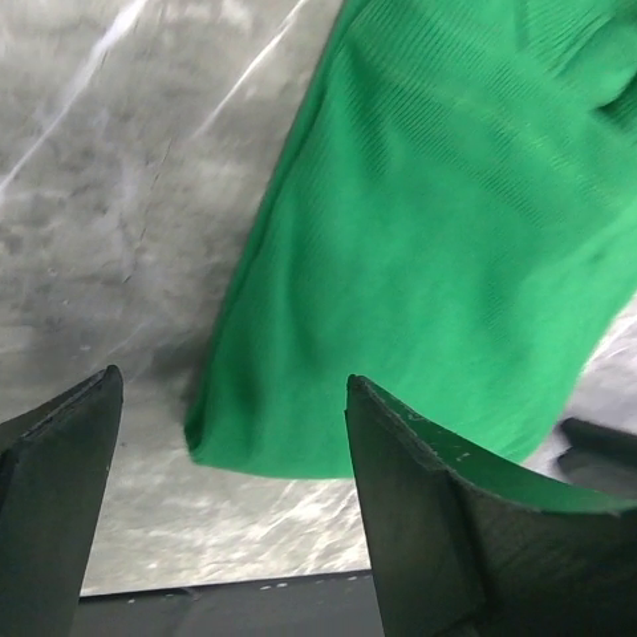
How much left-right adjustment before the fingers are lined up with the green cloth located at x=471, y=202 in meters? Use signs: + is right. +0.073
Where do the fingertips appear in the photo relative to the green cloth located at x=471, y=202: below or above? below
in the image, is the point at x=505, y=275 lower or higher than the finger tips higher
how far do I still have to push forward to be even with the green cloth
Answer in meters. 0.049
